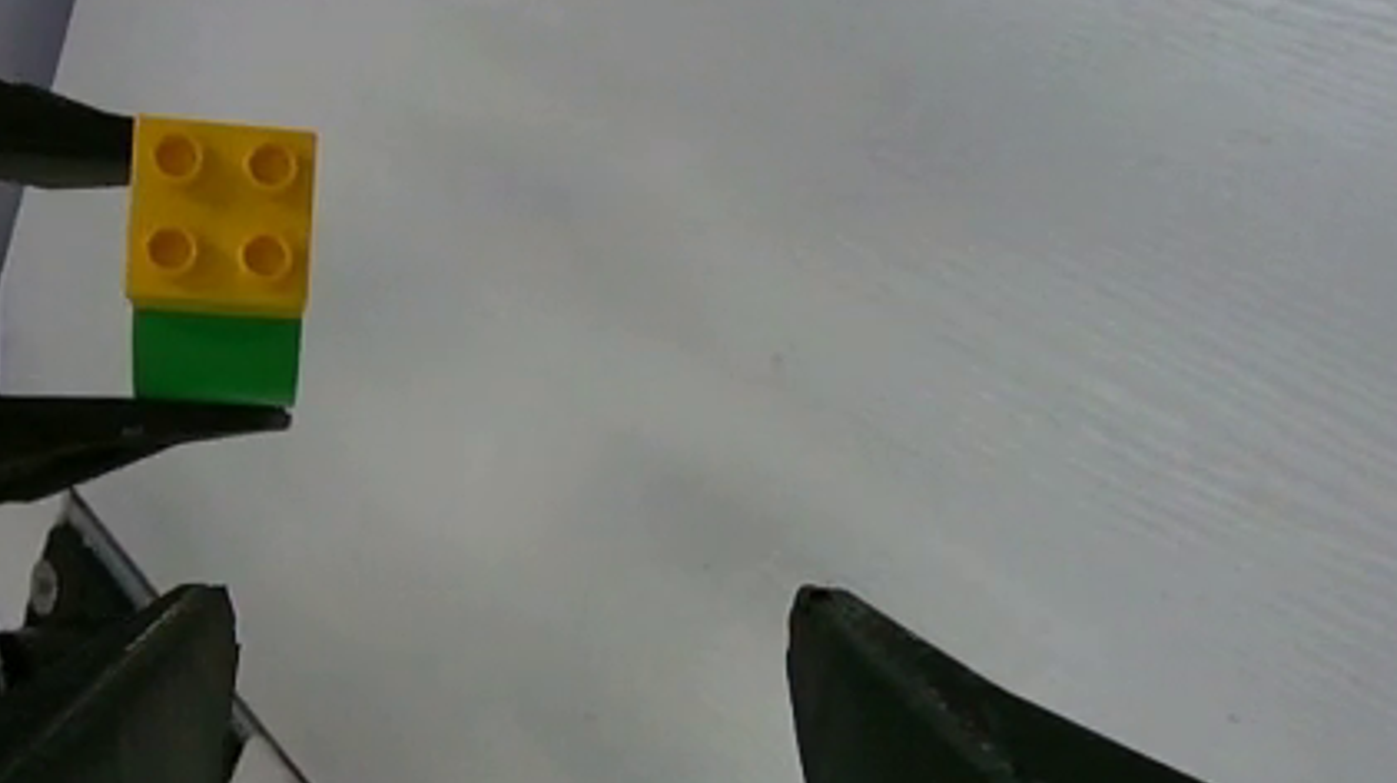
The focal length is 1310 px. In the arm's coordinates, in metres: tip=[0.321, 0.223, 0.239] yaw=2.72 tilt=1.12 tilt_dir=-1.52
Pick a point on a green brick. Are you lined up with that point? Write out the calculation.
Green brick: pixel (190, 356)
Where the gripper would land if lowered straight down: (1173, 561)
Offset right in the picture ≈ -0.105 m
Offset up in the picture ≈ 0.041 m
Picture right, in the arm's axes = (cos(yaw), sin(yaw)) = (cos(2.72), sin(2.72)) = (-0.912, 0.409)
Picture up, in the arm's axes = (-sin(yaw), cos(yaw)) = (-0.409, -0.912)
Move = offset right × picture right + offset up × picture up = -0.105 × (-0.912, 0.409) + 0.041 × (-0.409, -0.912) = (0.079, -0.080) m
New position = tip + move = (0.321, 0.223) + (0.079, -0.080) = (0.400, 0.143) m
Distance to move = √(0.079² + (-0.080)²) = 0.112 m
Lined up (within 0.02 m)? 0.112 ≥ 0.02, so no
